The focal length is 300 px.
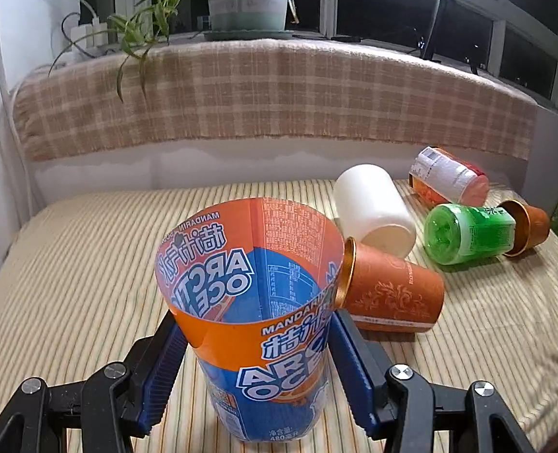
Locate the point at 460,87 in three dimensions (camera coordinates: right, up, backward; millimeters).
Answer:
(290, 221, -369)

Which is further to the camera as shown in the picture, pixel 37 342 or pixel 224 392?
pixel 37 342

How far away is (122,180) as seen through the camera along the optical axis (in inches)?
16.03

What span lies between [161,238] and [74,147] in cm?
21.7

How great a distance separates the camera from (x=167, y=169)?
1.347ft

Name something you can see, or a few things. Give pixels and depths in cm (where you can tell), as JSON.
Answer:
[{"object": "bed", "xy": [61, 281], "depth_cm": 25.0}, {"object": "cup", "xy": [255, 314]}]

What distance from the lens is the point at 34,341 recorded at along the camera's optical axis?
0.618 ft

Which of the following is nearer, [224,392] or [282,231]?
[224,392]

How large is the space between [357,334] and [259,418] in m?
0.058

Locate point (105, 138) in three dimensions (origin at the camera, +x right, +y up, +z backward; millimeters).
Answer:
(-241, 128, -356)

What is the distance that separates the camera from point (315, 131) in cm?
40.0

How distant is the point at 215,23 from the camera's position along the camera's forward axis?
392mm

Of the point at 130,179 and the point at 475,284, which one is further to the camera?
the point at 130,179

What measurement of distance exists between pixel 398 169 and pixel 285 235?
392 millimetres

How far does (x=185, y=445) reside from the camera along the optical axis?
0.148 meters

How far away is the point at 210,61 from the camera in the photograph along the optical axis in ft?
1.061

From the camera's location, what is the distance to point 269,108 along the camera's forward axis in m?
0.373

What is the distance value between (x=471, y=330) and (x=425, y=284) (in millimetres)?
94
